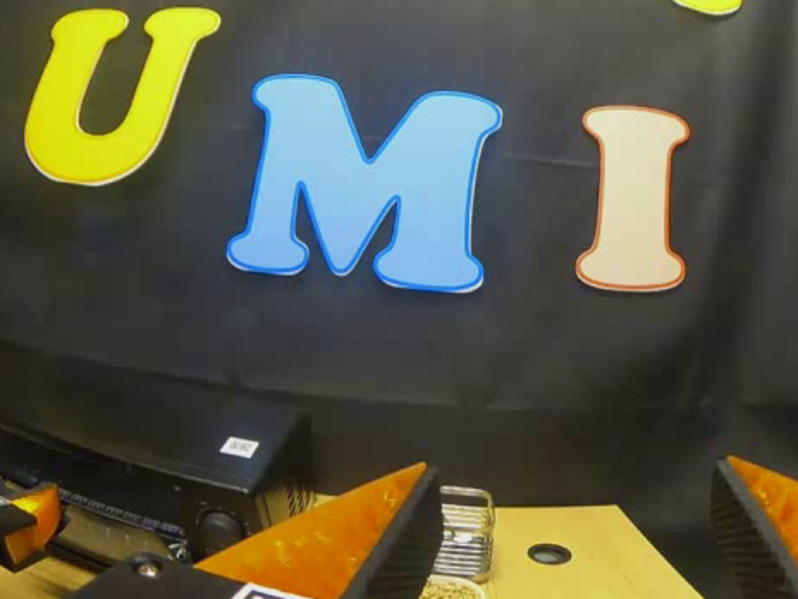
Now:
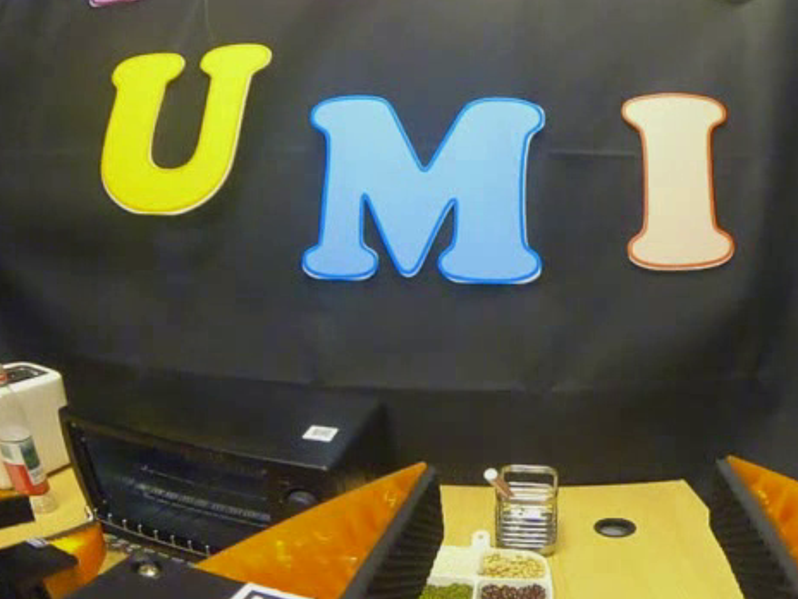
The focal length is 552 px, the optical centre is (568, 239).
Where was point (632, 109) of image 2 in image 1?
[593, 118]
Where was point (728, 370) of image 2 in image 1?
[666, 396]
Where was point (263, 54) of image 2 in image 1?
[212, 20]
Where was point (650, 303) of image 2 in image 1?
[594, 323]
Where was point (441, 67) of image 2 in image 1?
[398, 54]
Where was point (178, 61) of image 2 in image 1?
[121, 19]
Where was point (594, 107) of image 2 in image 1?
[554, 113]
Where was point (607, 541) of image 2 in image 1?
[543, 568]
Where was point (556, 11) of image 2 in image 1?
[527, 8]
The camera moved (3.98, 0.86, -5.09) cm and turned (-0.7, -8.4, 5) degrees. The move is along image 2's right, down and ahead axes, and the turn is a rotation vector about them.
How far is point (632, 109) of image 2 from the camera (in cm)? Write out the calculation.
In image 1: (593, 118)
Lens distortion: too large to triangulate
Estimated depth ≈ 91.8 cm
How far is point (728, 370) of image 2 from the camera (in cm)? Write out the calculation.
In image 1: (666, 396)
Lens distortion: too large to triangulate
Estimated depth ≈ 88.8 cm
